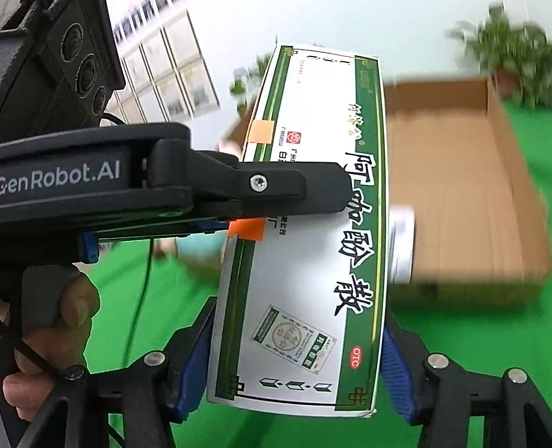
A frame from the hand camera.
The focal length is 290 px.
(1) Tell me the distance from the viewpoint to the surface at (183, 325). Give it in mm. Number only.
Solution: 343
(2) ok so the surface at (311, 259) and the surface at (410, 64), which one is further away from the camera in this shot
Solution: surface at (410, 64)
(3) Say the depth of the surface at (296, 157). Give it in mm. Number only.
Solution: 119
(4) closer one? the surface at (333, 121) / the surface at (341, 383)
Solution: surface at (341, 383)
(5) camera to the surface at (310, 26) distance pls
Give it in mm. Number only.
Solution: 1079
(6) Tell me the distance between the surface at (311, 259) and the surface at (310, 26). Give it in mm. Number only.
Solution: 1340
